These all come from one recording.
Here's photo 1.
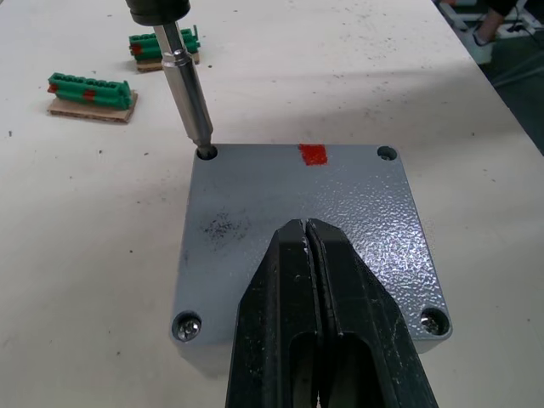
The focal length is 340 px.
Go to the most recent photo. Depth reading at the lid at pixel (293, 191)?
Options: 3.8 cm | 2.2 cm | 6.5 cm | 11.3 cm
11.3 cm
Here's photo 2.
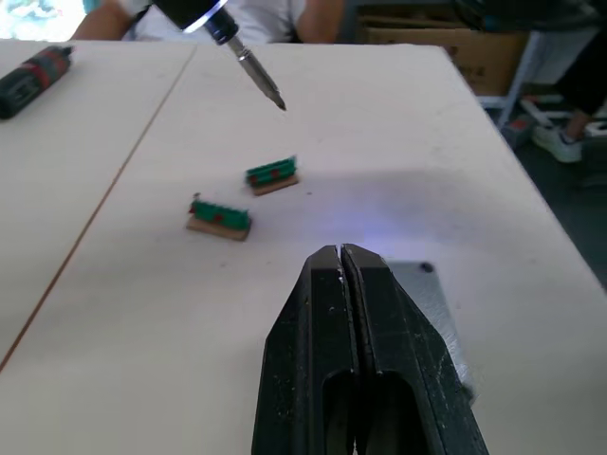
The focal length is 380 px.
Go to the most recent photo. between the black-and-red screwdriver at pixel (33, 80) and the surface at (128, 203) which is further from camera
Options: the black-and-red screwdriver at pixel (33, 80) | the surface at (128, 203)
the black-and-red screwdriver at pixel (33, 80)
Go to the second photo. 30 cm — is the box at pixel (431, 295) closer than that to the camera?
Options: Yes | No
Yes
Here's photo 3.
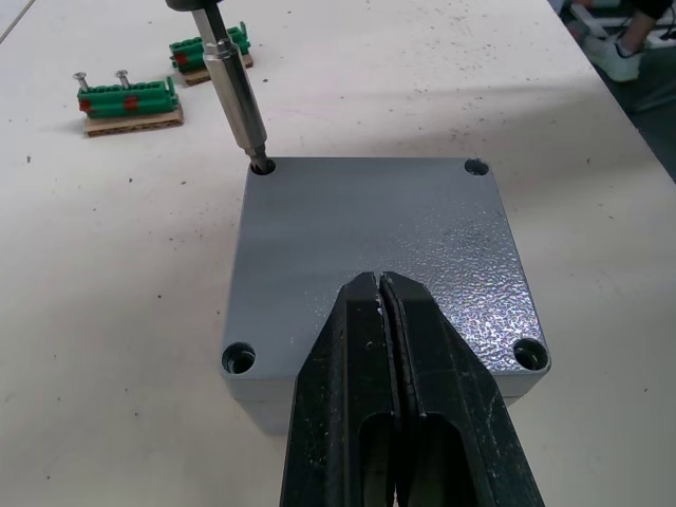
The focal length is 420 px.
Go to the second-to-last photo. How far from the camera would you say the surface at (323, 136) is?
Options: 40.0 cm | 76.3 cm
40.0 cm
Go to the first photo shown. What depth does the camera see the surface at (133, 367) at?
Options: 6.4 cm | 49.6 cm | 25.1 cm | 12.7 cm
12.7 cm
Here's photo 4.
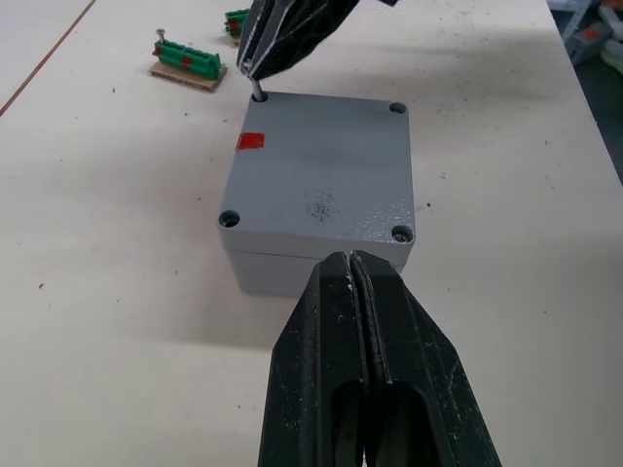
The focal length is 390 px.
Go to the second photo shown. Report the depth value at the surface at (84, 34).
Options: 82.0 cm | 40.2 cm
82.0 cm
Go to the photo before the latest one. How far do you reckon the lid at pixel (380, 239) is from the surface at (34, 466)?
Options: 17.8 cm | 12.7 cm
12.7 cm
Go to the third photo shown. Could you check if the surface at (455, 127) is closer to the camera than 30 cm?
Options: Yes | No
Yes
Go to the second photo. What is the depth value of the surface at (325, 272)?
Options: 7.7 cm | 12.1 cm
7.7 cm
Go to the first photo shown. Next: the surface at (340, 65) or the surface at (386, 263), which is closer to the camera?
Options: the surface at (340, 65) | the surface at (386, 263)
the surface at (386, 263)
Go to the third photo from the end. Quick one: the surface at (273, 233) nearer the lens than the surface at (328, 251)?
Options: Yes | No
No
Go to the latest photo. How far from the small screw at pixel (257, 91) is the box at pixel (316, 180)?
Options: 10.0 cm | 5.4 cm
5.4 cm
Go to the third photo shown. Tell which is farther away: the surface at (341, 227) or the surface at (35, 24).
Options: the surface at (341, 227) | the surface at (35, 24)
the surface at (35, 24)
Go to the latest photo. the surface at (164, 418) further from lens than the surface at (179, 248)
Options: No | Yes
No
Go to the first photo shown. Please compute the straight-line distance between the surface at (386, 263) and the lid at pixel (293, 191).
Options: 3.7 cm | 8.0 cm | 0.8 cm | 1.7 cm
3.7 cm
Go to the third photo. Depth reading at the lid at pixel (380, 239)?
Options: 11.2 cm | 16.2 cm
11.2 cm
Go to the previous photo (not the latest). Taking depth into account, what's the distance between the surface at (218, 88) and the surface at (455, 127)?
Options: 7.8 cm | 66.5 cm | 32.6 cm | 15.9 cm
15.9 cm
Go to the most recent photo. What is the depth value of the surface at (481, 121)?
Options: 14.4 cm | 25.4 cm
25.4 cm
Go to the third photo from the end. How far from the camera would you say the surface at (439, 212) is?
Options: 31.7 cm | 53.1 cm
31.7 cm
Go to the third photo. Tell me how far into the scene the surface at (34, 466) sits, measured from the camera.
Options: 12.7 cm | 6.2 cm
12.7 cm
